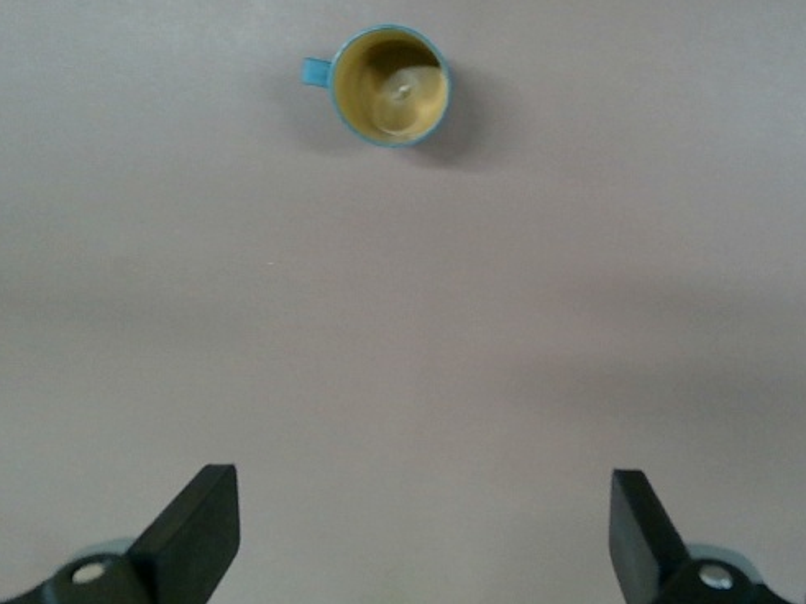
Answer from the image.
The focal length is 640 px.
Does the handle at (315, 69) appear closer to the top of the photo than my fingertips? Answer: yes
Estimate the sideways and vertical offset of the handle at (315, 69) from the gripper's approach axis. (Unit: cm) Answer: left: 9.6 centimeters, up: 15.4 centimeters
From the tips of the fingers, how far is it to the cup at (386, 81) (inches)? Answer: 16.4 inches
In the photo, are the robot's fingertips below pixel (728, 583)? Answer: no
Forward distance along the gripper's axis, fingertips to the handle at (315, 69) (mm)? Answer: 302 millimeters
